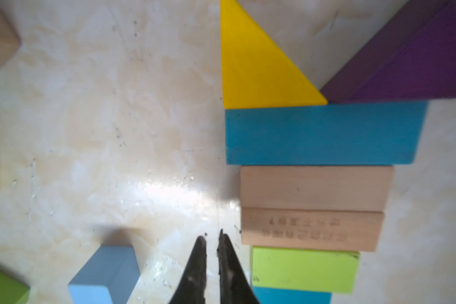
Input: Compare the teal bar @ x=322, y=133 and the printed tan bar @ x=309, y=229: which is nearer the fingertips? Tell me briefly.
Output: It's the printed tan bar that's closer.
Input: Along the approach vector, what's the offset from the TCP to the yellow wedge @ x=258, y=71? Tell me briefly.
Output: 10 millimeters.
Input: Which way and how far, horizontally and vertically, to line the fingers up with the lime bar @ x=304, y=269? Tell me briefly.
Output: Roughly 56 millimeters right and 22 millimeters down.
Input: Am I closer to the teal block or to the purple wedge @ x=410, y=66? Tell me briefly.
Output: Nearer: the teal block
